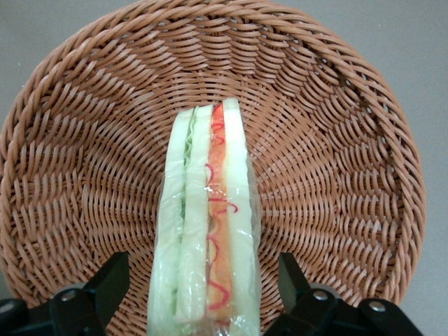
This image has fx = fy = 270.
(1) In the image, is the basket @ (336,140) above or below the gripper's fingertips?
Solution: above
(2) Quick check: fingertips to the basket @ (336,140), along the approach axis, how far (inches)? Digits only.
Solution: 2.3
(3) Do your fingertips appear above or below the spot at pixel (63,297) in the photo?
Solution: above
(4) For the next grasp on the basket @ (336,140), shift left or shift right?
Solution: right
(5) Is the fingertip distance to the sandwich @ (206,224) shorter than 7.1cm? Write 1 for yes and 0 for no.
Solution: 1
